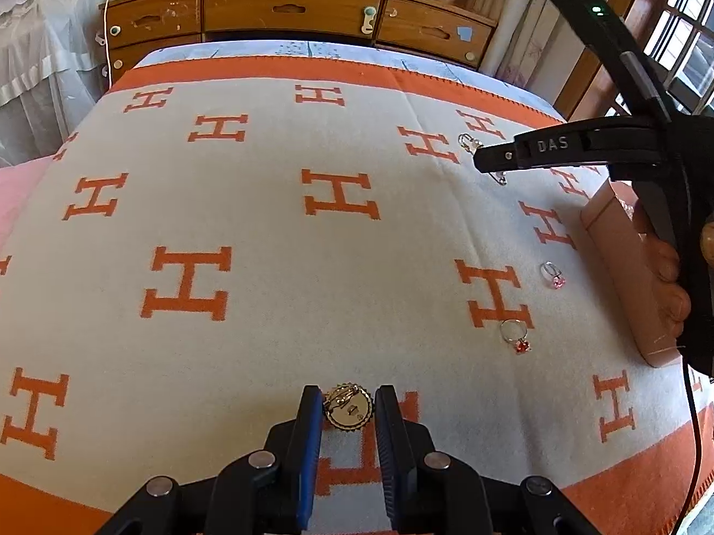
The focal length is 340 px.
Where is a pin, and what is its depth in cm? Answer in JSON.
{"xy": [465, 140], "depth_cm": 26.8}
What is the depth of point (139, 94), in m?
0.247
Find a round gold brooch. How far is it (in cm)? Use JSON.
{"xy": [347, 407], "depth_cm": 12.3}
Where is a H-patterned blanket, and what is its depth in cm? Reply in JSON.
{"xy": [246, 204], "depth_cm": 18.8}
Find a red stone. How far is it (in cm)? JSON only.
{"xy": [514, 332], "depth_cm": 17.5}
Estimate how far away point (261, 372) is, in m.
0.144
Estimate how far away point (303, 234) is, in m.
0.184
